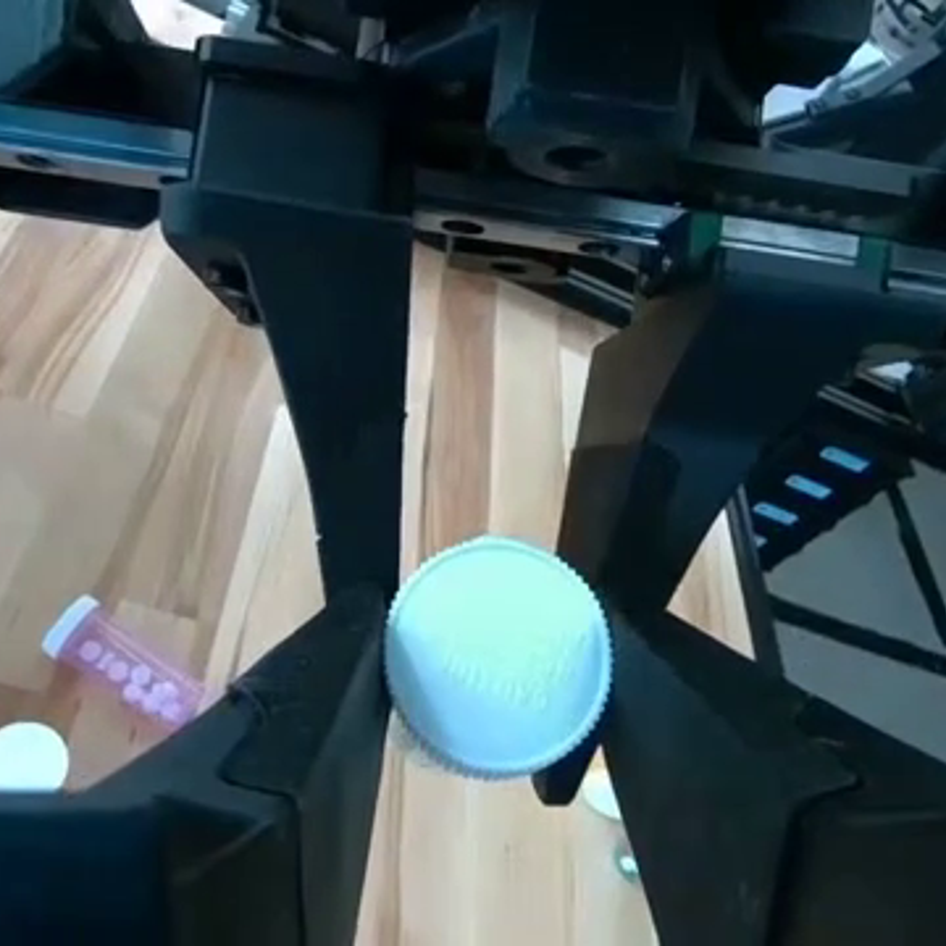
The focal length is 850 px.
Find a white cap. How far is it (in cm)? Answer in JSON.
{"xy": [495, 655], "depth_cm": 9.6}
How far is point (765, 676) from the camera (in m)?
0.080
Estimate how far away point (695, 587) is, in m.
0.531
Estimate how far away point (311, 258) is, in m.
0.111
